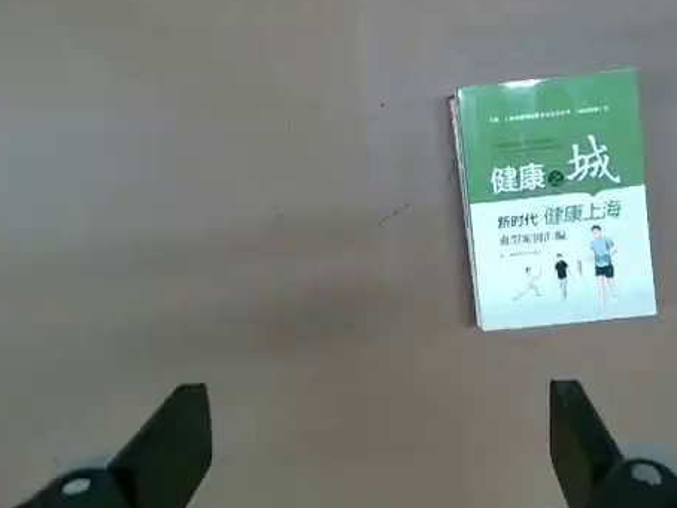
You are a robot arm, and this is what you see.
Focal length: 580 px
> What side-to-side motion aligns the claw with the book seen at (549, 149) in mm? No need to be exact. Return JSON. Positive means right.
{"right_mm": 135}
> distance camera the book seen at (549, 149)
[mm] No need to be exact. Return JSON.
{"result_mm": 555}
